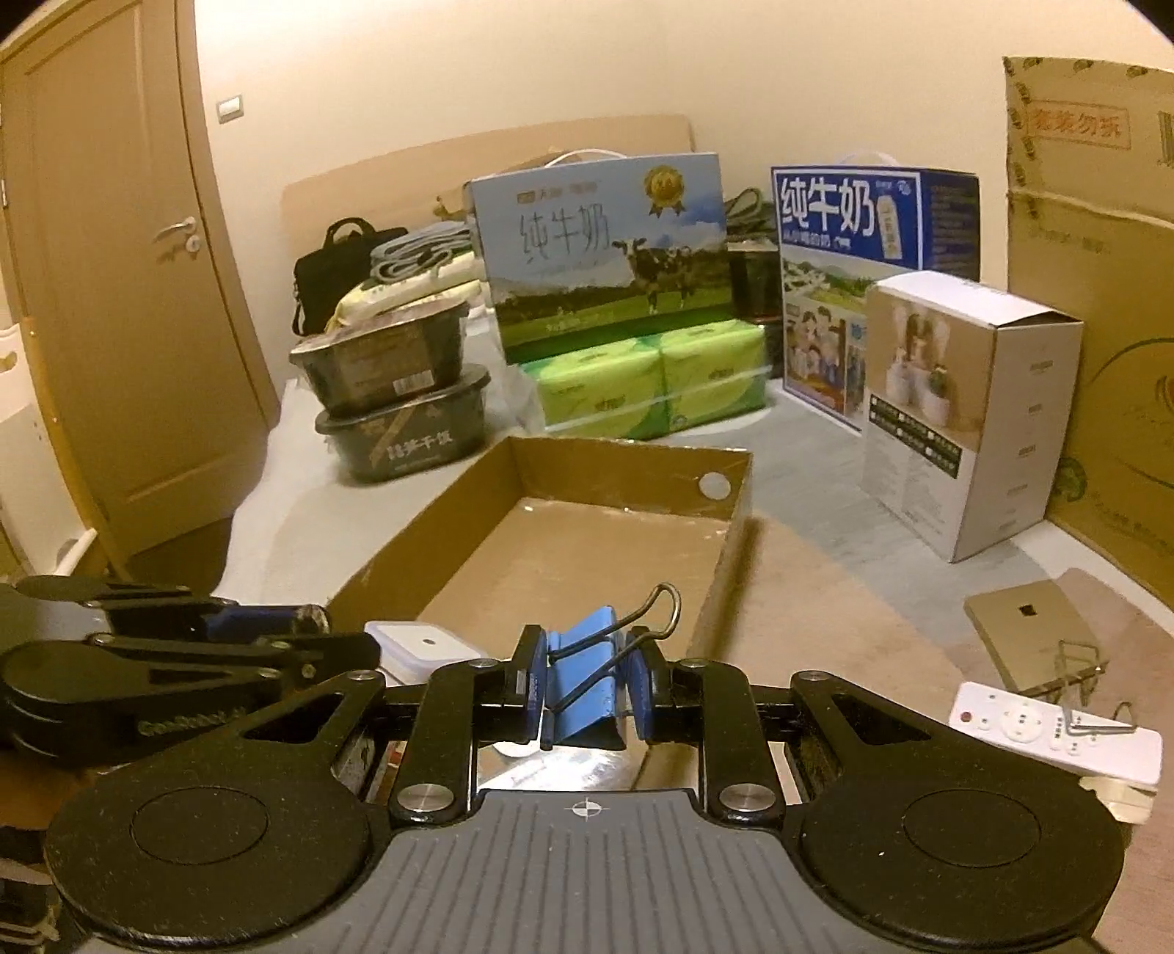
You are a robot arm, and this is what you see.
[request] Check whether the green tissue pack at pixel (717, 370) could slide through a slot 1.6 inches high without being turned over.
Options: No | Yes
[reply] No
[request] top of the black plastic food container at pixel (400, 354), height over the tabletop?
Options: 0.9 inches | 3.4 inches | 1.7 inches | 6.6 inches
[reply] 6.6 inches
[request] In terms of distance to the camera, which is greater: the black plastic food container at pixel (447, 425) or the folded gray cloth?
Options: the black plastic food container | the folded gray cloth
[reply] the folded gray cloth
